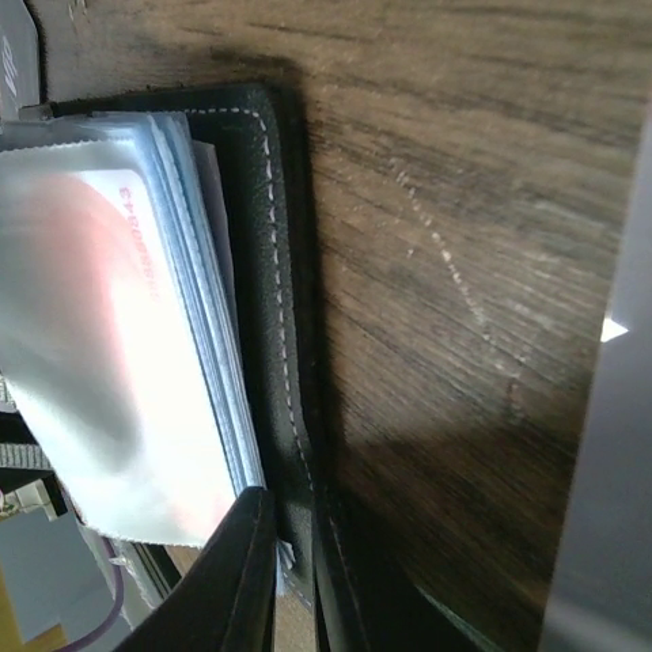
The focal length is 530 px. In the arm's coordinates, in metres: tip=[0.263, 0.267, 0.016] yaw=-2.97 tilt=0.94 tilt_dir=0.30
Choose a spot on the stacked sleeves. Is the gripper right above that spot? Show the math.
Stacked sleeves: at (84, 299)
Spot straight below the gripper: (294, 517)
Offset right in the picture ≈ -0.040 m
Offset up in the picture ≈ 0.033 m
Picture right, in the arm's axes = (cos(yaw), sin(yaw)) = (cos(-2.97), sin(-2.97)) = (-0.985, -0.171)
Picture up, in the arm's axes = (-sin(yaw), cos(yaw)) = (0.171, -0.985)
Move = offset right × picture right + offset up × picture up = -0.040 × (-0.985, -0.171) + 0.033 × (0.171, -0.985) = (0.045, -0.026) m
Target = tip + move = (0.263, 0.267) + (0.045, -0.026) = (0.308, 0.241) m
Distance to move = √(0.045² + (-0.026)²) = 0.052 m
Lined up (within 0.02 m)? 0.052 ≥ 0.02, so no
